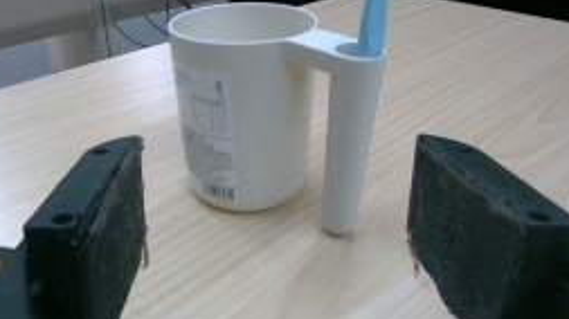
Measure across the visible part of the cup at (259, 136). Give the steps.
Real span ≈ 11.3 cm
Endpoints: (247, 209), (283, 5)
Span in pixels = √((283 − 247)² + (209 − 5)²) = 207 px
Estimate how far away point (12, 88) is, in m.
0.42
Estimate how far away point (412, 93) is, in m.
0.40
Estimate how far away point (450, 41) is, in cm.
51.4
